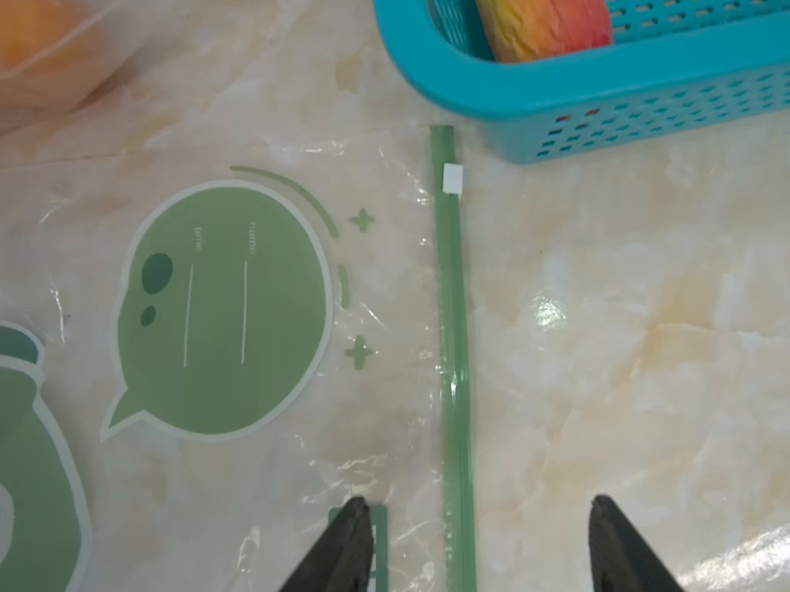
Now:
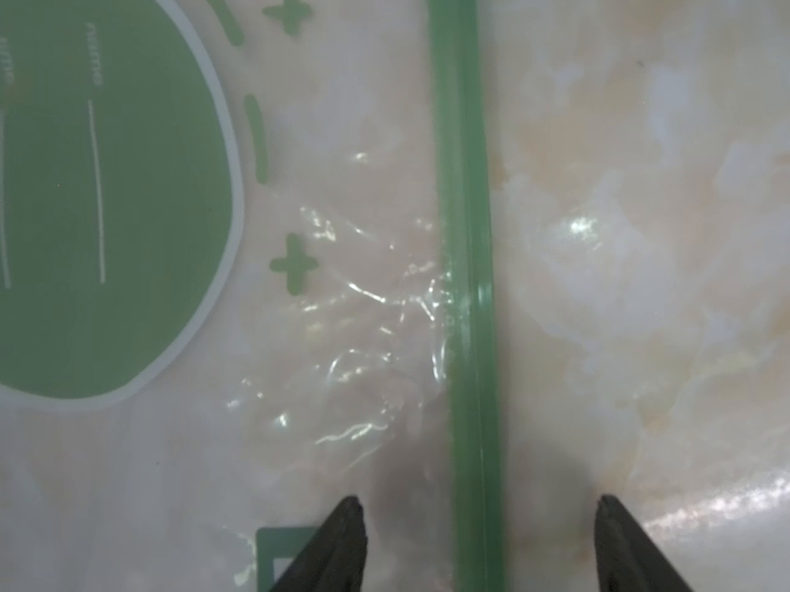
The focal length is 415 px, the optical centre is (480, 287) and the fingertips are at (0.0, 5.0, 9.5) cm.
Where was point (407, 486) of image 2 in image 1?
[419, 478]
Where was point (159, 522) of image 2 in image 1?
[265, 507]
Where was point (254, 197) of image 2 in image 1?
[338, 316]
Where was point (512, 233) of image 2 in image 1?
[477, 335]
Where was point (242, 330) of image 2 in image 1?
[327, 389]
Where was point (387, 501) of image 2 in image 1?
[407, 488]
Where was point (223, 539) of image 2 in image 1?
[305, 516]
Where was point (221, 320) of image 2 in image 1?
[315, 384]
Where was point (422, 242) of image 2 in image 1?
[429, 340]
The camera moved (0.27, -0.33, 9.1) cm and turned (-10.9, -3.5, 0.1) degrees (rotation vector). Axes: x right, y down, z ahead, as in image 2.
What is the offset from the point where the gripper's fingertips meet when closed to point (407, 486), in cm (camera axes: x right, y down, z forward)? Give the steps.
Match in image 1: (419, 478)
Lens distortion: small
Without the rotation = (419, 478) rotated by (10.9, 3.5, -0.1) degrees = (448, 388)
Parallax in y = 388 - 486 = -98 px
Pixels from centre = 388 - 287 = 101 px
Depth = (focal length · move down - pixels from centre · move ahead) / parallax = (415 · (-0.33) - 101 · 9.1) / (-98) = (-136.95 - 919.1) / (-98) = -1056.05 / (-98) = 10.8 cm
Right of the camera ≈ -1.9 cm
Down from the camera ≈ 4.9 cm
From the fingertips = (right, down, depth) - fingertips = (-1.9, 4.9, 10.8) - (0.0, 5.0, 9.5) = (-1.9, -0.1, 1.3) cm
Would closing now pinch that exact spot? maybe
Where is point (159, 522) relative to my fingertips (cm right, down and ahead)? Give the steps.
Match in image 1: (265, 507)
Lens distortion: small
Without the rotation = (265, 507) rotated by (10.9, 3.5, -0.1) degrees = (311, 410)
Parallax in x = 311 - 159 = 152 px
Pixels from centre = 311 - 480 = -169 px
Depth = (focal length · move right - pixels from centre · move ahead) / parallax = (415 · 0.27 - (-169) · 9.1) / 152 = (112.05 - (-1537.9)) / 152 = 1649.95 / 152 = 10.9 cm
Right of the camera ≈ -8.5 cm
Down from the camera ≈ 5.8 cm
From the fingertips = (right, down, depth) - fingertips = (-8.5, 5.8, 10.9) - (0.0, 5.0, 9.5) = (-8.5, 0.8, 1.4) cm
Would closing now pinch that exact spot? no
